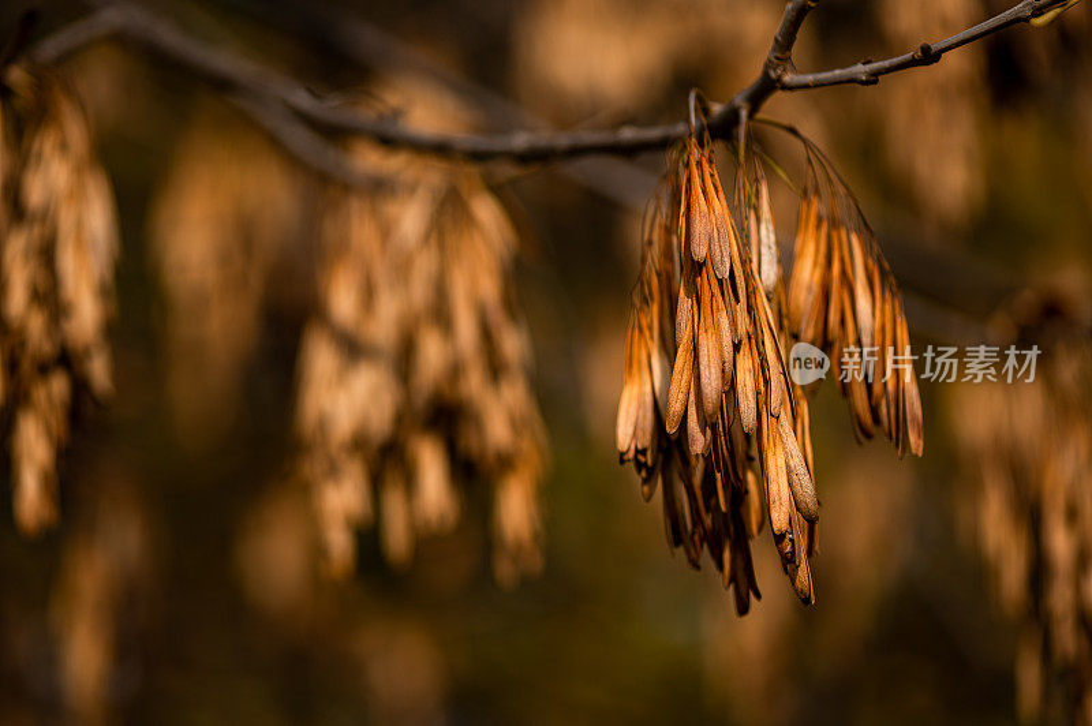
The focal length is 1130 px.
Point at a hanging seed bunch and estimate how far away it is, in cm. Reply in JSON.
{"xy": [715, 378], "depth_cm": 32.0}
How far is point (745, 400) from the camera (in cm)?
32.4
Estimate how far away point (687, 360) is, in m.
0.328
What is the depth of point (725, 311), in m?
0.326
